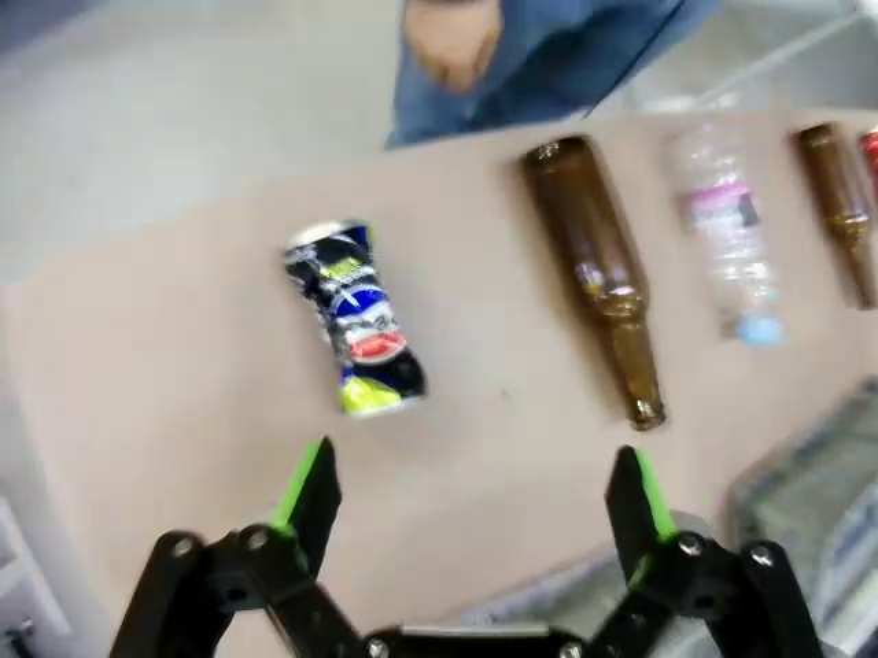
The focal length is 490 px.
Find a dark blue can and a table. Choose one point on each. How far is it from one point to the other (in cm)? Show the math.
Dark blue can: pixel (353, 337), depth ≈ 27.3 cm
Table: pixel (151, 383), depth ≈ 26.8 cm
Gap in the image plane ≈ 13.3 cm
Depth gap = 27.3 - 26.8 = 0.5 cm
Total distance = sqrt(gap in the image plane^2 + depth gap^2) = sqrt(13.3^2 + 0.5^2) = 13.3 cm
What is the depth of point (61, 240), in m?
0.846
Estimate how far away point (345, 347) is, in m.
0.272
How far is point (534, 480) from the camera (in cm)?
32.9
